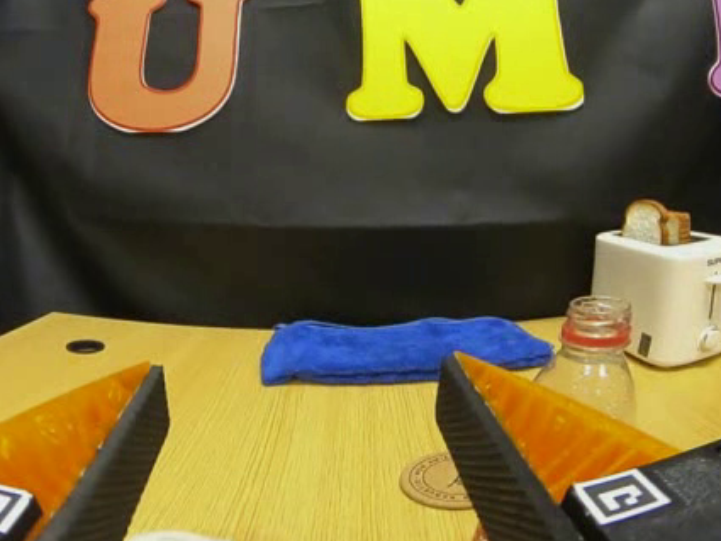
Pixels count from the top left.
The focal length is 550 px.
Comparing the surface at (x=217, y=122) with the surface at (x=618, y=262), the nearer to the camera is the surface at (x=618, y=262).
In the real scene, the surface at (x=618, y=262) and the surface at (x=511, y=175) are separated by 0.20 m, point to point.
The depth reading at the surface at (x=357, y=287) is 0.76 m.
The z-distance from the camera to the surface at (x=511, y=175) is 0.70 m.
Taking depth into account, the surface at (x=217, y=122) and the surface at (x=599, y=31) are 0.58 m apart.
